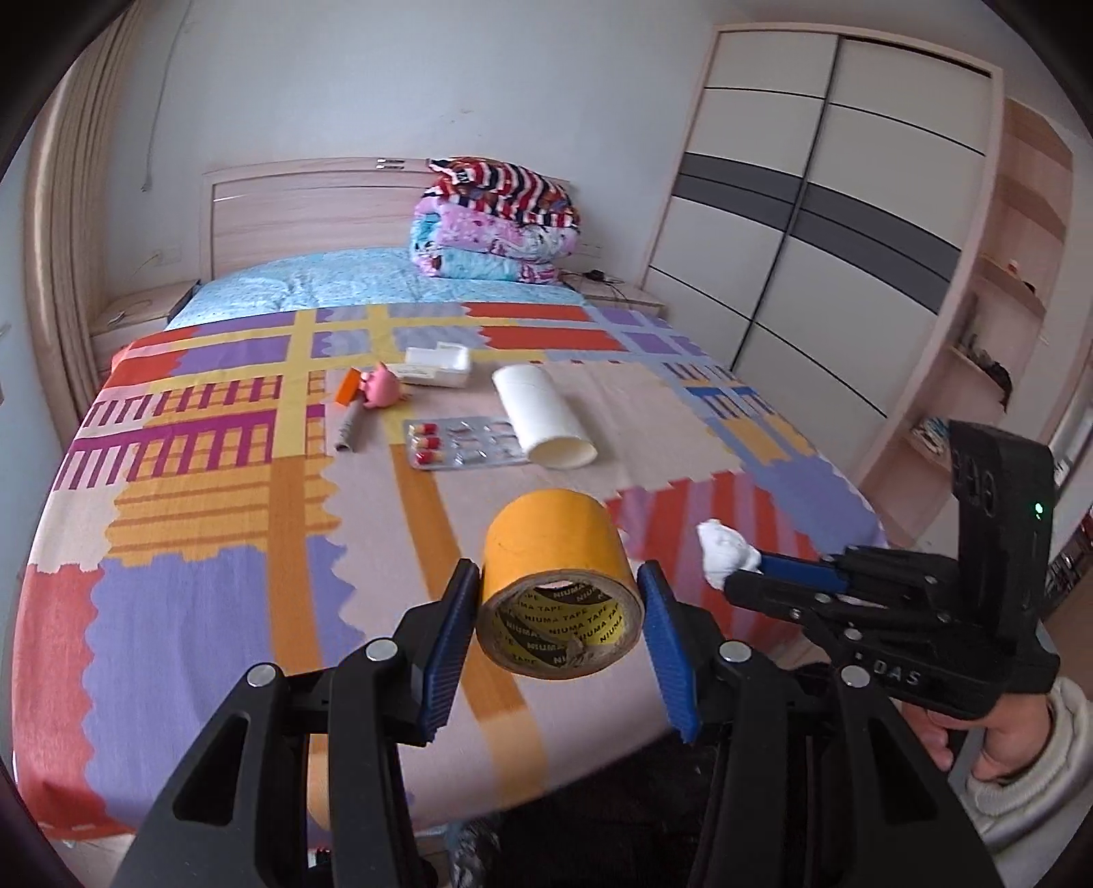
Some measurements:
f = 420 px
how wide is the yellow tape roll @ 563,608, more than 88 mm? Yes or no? no
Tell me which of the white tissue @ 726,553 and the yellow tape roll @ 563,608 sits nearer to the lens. the yellow tape roll
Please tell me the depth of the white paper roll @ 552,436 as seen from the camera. 289 mm
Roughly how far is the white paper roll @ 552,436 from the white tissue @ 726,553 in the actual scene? 147 mm
